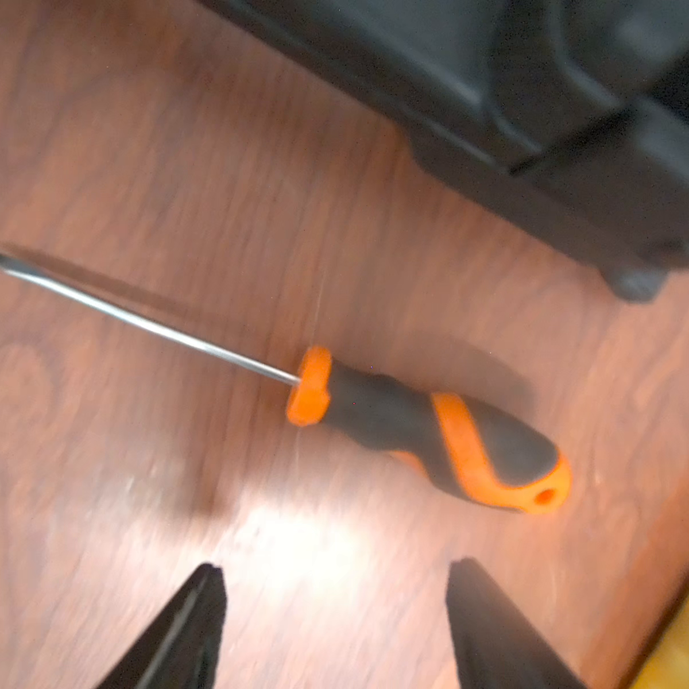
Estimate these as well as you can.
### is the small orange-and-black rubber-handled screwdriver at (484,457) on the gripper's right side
Yes.

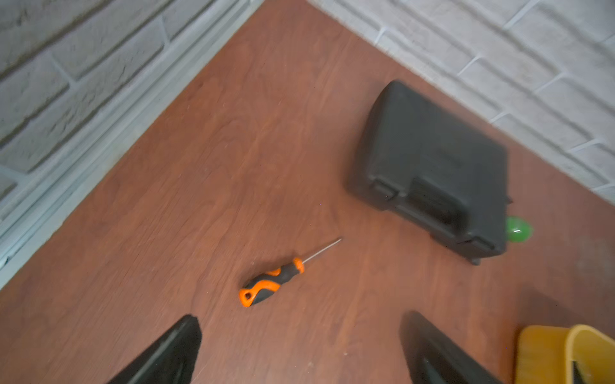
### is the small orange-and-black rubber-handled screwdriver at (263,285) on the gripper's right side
No.

